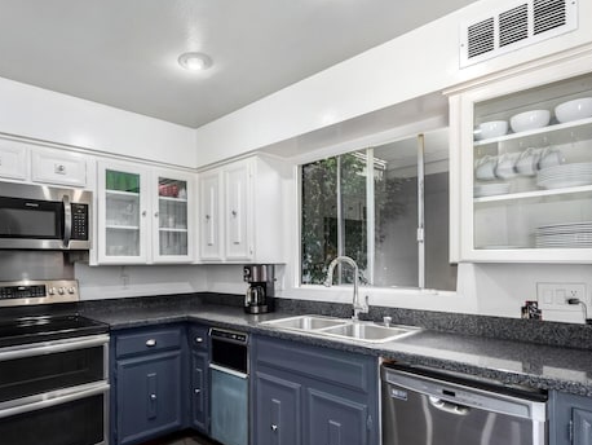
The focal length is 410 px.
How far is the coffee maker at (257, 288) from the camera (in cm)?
309.0
